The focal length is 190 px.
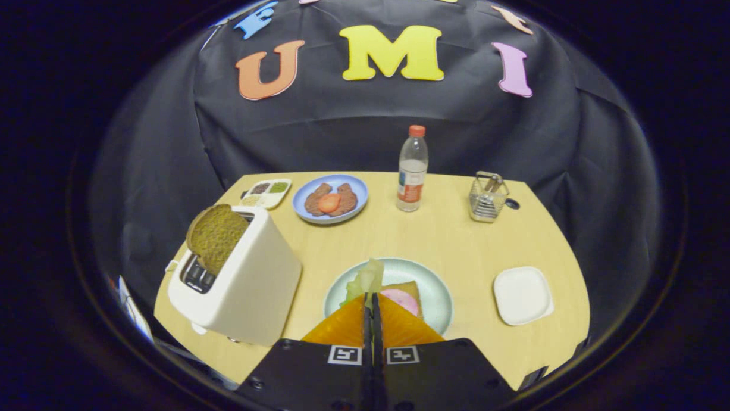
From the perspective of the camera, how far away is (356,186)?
1.841 ft

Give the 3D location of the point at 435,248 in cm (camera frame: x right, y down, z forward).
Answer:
(14.8, 10.4, 37.5)

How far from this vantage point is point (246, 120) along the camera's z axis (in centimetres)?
62.4

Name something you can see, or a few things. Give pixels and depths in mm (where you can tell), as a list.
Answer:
- pale green plate [432,286]: 287 mm
- white tray [522,295]: 234 mm
- small divided dish [267,192]: 559 mm
- water bottle [412,168]
- clear holder [486,198]
- wooden table [453,238]: 393 mm

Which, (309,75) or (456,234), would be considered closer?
(456,234)

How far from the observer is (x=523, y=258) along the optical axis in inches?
12.26

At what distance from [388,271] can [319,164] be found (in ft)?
2.000

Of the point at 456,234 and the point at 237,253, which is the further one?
the point at 456,234

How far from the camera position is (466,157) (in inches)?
27.28

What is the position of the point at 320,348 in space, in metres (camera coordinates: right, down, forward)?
(-0.021, 0.072, 0.060)

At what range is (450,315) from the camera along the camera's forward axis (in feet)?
0.743

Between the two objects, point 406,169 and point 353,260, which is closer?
point 353,260

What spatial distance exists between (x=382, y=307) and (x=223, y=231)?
0.220 meters

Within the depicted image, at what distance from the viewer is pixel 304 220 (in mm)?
475

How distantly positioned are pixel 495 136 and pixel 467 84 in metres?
0.274

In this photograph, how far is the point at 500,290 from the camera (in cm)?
25.8

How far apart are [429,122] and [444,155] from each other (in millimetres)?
167

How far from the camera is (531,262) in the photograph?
0.296 metres
